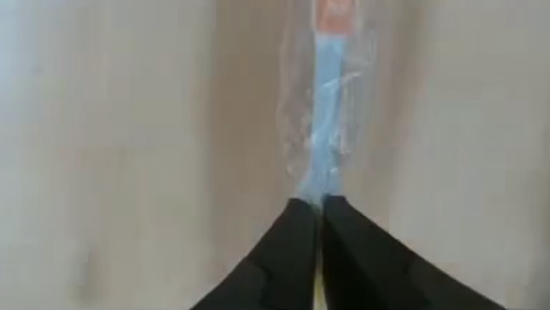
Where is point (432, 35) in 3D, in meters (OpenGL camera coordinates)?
(0.078, 0.059, -0.229)

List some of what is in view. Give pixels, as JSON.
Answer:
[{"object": "toothbrush", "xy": [335, 41]}]

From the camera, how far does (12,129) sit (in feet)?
0.60

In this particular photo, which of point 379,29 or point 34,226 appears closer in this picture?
point 34,226

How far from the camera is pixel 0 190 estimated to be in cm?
18.5

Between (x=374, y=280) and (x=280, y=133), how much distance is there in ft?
0.50

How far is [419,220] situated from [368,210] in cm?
3.2

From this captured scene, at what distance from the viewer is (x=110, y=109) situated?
0.627 ft

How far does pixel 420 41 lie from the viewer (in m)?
0.23

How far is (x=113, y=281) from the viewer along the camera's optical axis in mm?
207

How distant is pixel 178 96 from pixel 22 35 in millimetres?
63

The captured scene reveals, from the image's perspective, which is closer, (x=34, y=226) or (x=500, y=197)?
(x=34, y=226)

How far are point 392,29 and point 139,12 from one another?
0.12 meters

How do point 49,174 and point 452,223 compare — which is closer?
point 49,174

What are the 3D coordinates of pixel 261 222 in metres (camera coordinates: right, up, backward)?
(-0.006, -0.031, -0.222)

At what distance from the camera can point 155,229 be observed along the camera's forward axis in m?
0.21

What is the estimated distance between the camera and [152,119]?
0.647ft

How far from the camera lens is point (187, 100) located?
0.656 feet
